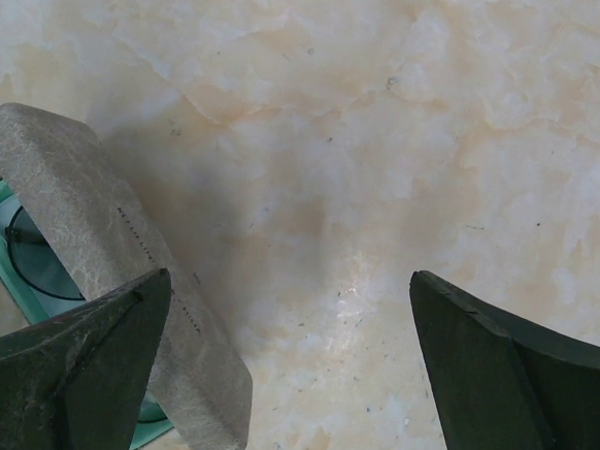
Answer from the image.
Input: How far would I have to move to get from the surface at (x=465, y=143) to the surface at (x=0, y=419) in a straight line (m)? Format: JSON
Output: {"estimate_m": 0.25}
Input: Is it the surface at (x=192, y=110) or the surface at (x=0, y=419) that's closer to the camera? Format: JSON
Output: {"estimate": "surface at (x=0, y=419)"}
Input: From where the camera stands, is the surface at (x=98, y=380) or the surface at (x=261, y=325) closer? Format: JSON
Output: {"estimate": "surface at (x=98, y=380)"}
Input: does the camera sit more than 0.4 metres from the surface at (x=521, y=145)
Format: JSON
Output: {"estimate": false}
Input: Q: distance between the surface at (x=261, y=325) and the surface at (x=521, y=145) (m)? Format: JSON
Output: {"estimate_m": 0.19}
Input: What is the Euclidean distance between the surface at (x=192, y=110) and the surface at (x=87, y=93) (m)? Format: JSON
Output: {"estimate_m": 0.06}
